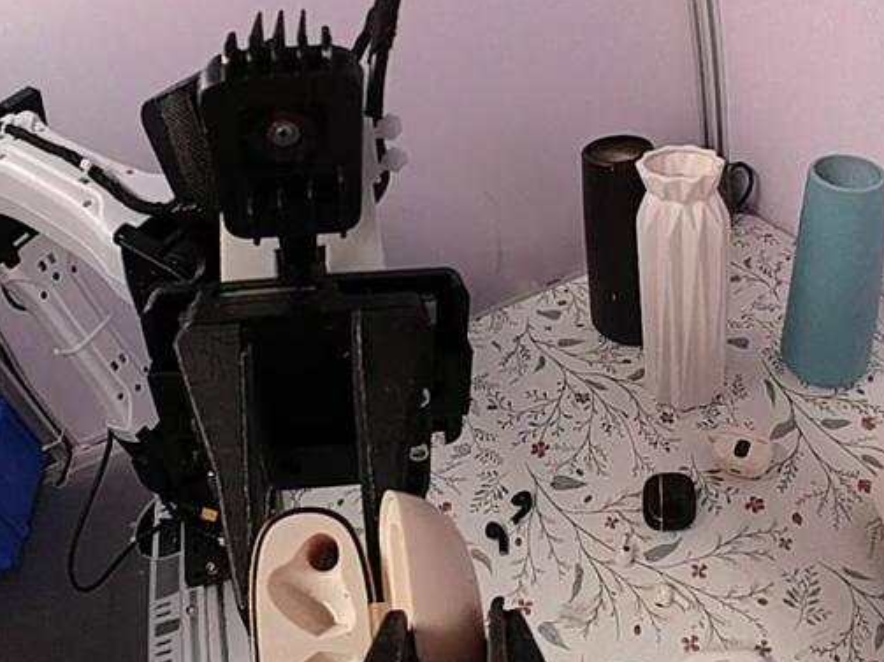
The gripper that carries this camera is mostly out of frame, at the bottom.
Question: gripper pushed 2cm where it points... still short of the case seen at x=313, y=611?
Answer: no

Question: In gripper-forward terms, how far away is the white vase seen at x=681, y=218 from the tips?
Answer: 363mm

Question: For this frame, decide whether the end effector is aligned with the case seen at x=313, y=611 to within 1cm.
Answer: no

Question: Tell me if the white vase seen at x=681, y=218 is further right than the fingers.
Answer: yes

